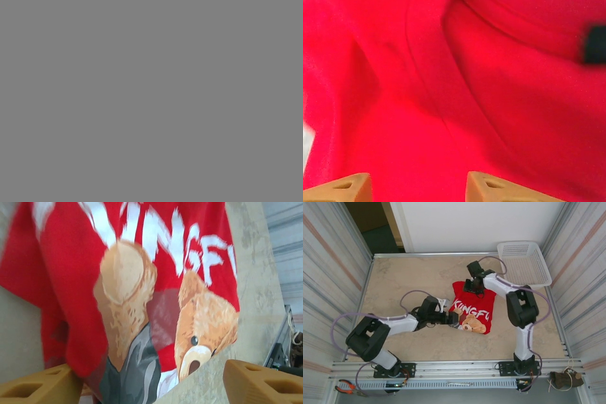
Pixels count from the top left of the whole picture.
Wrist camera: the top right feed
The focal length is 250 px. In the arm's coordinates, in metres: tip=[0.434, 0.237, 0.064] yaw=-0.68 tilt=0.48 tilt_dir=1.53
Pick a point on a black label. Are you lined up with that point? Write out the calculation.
Black label: pixel (603, 44)
Going straight down, the gripper lands at: (445, 147)
Offset right in the image ≈ 0.070 m
Offset up in the image ≈ 0.053 m
Image right, in the arm's axes = (cos(yaw), sin(yaw)) = (cos(-0.68), sin(-0.68)) = (0.778, -0.629)
Image up, in the arm's axes = (-sin(yaw), cos(yaw)) = (0.629, 0.778)
Move = offset right × image right + offset up × image up = 0.070 × (0.778, -0.629) + 0.053 × (0.629, 0.778) = (0.088, -0.003) m
New position = tip + move = (0.434, 0.237) + (0.088, -0.003) = (0.522, 0.234) m
Distance to move = √(0.088² + (-0.003)²) = 0.088 m
Lined up (within 0.02 m)? 0.088 ≥ 0.02, so no
